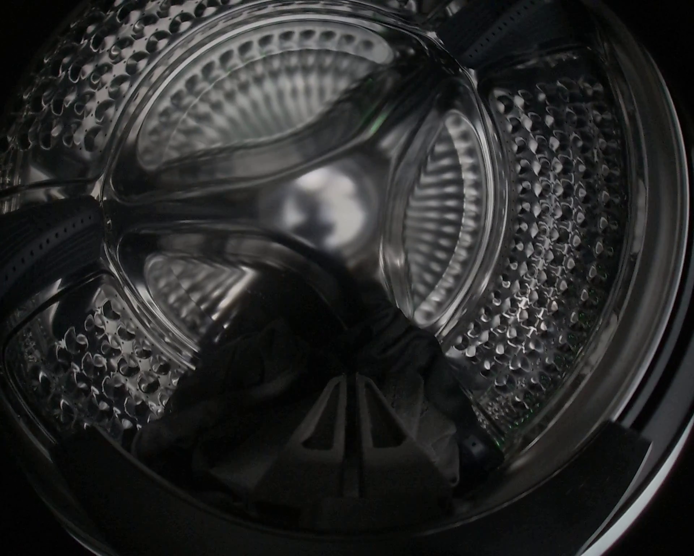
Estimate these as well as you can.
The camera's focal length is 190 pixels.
1. please estimate depth for the spot at pixel (x=223, y=150)
A rough figure will do.
5 inches
2. please estimate depth for the spot at pixel (x=517, y=260)
A rough figure will do.
8 inches
3. please estimate depth for the spot at pixel (x=497, y=241)
A rough figure will do.
9 inches
4. please estimate depth for the spot at pixel (x=227, y=178)
A rough figure will do.
5 inches
5. please estimate depth for the spot at pixel (x=251, y=154)
A rough figure will do.
5 inches
6. please estimate depth for the spot at pixel (x=228, y=162)
A rough figure will do.
5 inches
7. Along the viewing direction, how far away is the spot at pixel (x=492, y=214)? A rough figure will do.
9 inches
